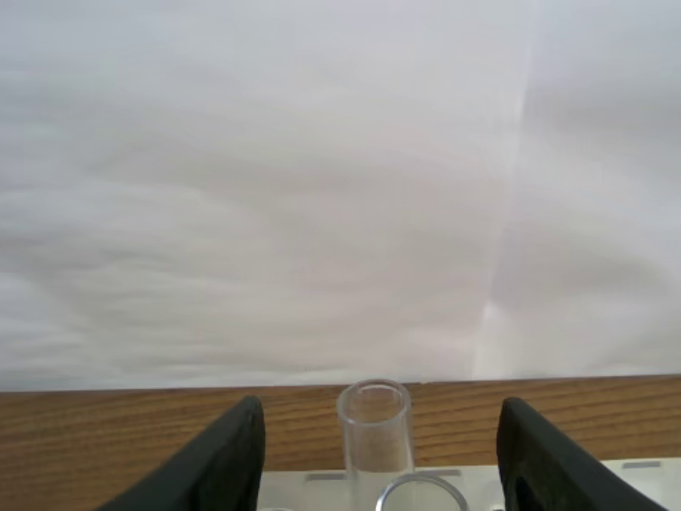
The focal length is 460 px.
Q1. Which way must you shift to be aligned with the white perforated plastic rack seen at (294, 490): left or right?
A1. I'd say left.

Q2. How far forward must the end effector still travel before its fingertips come level with the white perforated plastic rack seen at (294, 490)?
A2. Approximately 78 mm.

Q3. Measure how far the white perforated plastic rack seen at (294, 490) sits above or below the gripper's centerline in the wrist view.
A3. You need 131 mm down.

